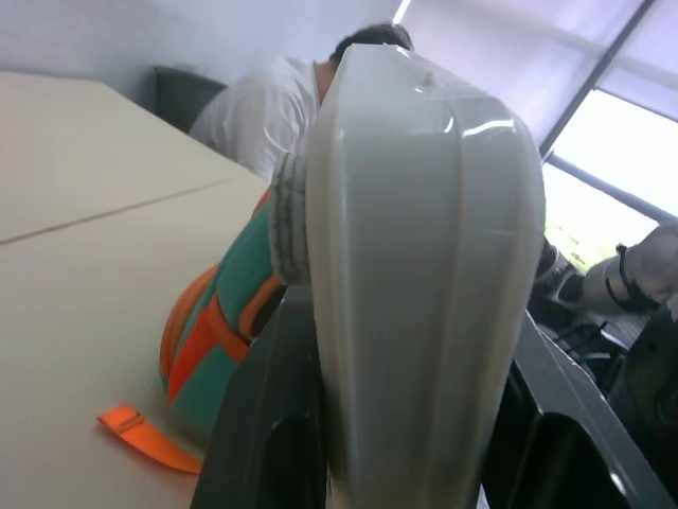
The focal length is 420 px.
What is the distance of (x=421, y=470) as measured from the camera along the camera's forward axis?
0.062 meters

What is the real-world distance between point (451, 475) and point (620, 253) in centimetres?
44.5

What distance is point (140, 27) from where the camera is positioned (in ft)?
2.792

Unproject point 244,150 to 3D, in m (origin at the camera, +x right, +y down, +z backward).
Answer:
(-0.201, -0.225, -0.886)

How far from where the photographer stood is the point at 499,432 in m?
0.061

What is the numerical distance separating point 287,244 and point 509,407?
0.040 m

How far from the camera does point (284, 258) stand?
6.5 cm

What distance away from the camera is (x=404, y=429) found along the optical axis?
0.059 meters

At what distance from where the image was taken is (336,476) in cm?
6.4

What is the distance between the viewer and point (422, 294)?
5.8 centimetres

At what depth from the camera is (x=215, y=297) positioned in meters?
0.210

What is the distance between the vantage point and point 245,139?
2.912 ft

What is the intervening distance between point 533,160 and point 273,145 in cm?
88.5

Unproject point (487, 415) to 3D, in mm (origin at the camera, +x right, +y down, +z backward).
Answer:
(21, 23, -59)

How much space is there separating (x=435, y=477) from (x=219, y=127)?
943 millimetres

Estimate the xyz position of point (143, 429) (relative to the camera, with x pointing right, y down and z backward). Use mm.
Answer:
(-124, 110, -262)

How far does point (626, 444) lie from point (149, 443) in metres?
0.270
